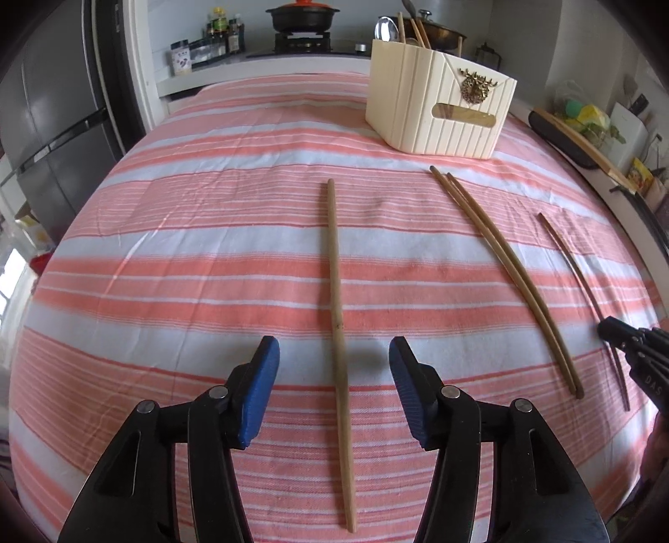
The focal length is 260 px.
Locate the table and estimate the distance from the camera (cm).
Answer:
[167, 250], 16.0 cm

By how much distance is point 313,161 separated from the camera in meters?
0.231

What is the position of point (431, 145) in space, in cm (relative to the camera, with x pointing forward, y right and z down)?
(25.0, 11.2, -14.7)

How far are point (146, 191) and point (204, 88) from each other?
1.648ft

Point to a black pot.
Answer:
[301, 18]

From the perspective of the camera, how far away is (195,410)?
0.065m

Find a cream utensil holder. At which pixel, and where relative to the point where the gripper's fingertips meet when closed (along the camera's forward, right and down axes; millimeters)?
(439, 104), offset (77, 111, -213)

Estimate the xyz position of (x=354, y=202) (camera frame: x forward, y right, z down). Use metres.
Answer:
(0.197, 0.018, -0.058)

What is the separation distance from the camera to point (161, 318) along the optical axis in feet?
0.426

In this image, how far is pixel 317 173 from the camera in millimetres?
218

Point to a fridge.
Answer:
[50,117]

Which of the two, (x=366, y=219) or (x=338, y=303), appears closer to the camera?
(x=338, y=303)

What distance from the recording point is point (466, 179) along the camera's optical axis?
235 mm

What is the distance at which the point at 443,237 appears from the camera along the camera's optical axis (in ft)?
0.588

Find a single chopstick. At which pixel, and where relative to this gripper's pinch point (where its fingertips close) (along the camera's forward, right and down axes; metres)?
(336,292), offset (0.018, 0.003, -0.026)

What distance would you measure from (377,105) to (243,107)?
8.64 inches

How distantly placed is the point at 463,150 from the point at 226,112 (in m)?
0.354

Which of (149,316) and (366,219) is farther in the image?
(366,219)

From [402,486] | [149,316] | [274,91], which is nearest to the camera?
[402,486]

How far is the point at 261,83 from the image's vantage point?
44.7 cm

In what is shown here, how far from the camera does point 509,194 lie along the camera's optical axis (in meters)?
0.231

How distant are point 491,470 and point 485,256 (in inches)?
5.85
